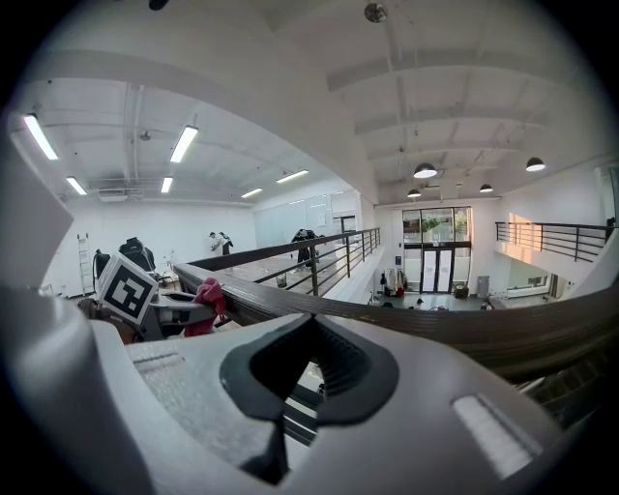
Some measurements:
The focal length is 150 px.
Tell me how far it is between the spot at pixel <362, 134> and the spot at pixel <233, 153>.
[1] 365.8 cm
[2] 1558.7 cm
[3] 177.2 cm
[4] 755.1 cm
[1] 365.8 cm
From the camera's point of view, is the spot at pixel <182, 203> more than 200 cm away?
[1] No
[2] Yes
[2] Yes
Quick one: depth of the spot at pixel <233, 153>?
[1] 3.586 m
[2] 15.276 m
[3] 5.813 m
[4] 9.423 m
[1] 3.586 m
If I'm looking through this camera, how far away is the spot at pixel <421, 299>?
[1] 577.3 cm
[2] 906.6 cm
[1] 577.3 cm
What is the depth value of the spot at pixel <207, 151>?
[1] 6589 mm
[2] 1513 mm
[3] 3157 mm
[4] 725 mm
[3] 3157 mm
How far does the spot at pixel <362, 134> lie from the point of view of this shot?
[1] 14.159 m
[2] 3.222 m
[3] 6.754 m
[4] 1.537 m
[2] 3.222 m
